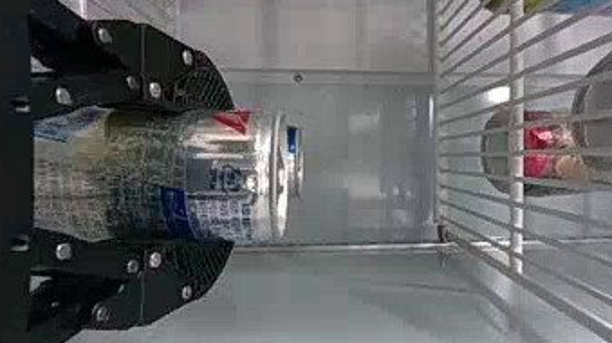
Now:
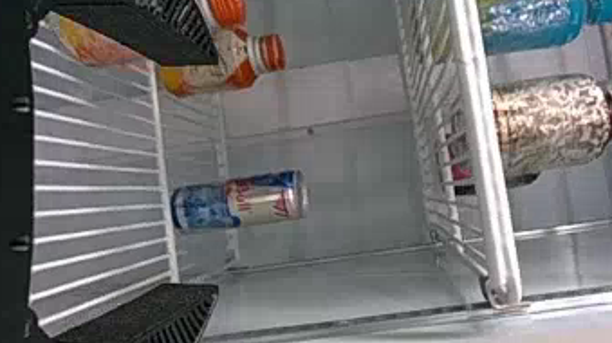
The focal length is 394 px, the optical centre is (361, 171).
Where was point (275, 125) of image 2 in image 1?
[253, 61]
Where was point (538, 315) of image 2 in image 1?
out of view
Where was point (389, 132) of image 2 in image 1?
[402, 96]
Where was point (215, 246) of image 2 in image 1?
hidden
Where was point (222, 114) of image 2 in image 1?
[180, 33]
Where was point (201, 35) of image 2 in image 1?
out of view
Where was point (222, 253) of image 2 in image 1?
hidden
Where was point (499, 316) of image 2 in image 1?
out of view
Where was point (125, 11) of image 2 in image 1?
out of view
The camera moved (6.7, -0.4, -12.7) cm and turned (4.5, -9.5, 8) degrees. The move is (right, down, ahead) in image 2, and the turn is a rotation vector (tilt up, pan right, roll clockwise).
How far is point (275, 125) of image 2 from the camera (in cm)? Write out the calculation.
In image 1: (253, 61)
Lens distortion: small
With the camera's turn undone = (253, 61) rotated by (-4.5, 9.5, -8) degrees = (311, 107)
Parallax in x = 311 - 275 = 36 px
Pixels from centre = 311 - 361 = -50 px
Depth = (focal length * move right - pixels from centre * move ahead) / parallax = (394 * 6.7 - (-50) * (-12.7)) / 36 = (2639.8 - 635) / 36 = 2004.8 / 36 = 55.7 cm
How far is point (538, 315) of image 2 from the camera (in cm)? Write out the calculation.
In image 1: out of view, so can't triangulate
Depth ≈ 23.2 cm
